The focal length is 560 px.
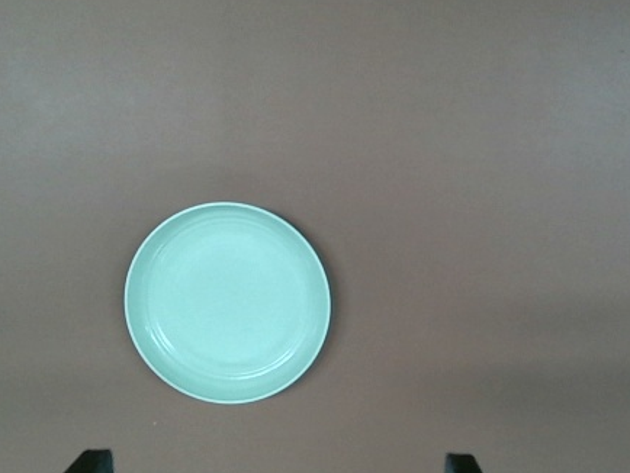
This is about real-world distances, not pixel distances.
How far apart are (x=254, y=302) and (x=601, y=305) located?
0.34 m

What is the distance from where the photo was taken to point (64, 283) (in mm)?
570

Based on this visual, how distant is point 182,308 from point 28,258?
16.5 cm

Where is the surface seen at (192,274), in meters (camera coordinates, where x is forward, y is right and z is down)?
(0.558, -0.121, 0.039)

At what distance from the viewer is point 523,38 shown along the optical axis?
1.735 ft

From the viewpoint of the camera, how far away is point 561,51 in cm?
52.9

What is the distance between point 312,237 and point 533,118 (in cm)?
23.9

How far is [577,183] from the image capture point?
1.772 ft

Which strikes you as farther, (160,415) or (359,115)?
(160,415)

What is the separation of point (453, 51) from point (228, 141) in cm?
22.9

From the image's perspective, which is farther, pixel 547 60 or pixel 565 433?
pixel 565 433

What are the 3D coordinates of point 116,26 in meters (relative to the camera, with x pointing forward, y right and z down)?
(0.542, -0.188, -0.199)

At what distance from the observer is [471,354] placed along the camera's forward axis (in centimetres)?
56.1

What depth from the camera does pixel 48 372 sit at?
58.1 centimetres

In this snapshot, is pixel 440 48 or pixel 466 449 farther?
pixel 466 449

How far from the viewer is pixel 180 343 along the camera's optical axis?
1.847 ft

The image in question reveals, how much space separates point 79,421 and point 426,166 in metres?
0.45

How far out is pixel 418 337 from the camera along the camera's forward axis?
1.841 ft

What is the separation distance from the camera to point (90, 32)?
1.784ft

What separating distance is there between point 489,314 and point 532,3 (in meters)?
0.30

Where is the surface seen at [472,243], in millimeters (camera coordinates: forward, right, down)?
(550, 155, 7)
